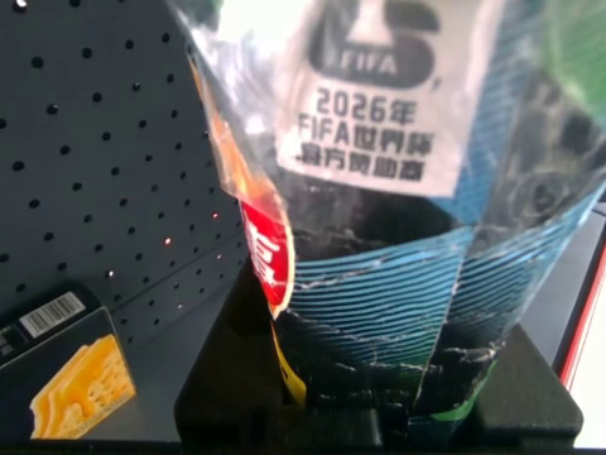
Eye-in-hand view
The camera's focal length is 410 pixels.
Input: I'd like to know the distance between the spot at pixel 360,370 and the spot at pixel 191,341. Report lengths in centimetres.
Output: 31.7
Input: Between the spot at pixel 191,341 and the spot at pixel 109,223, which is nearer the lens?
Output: spot at pixel 109,223
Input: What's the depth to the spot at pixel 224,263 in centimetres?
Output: 37.9
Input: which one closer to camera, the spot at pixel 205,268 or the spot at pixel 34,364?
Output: spot at pixel 34,364
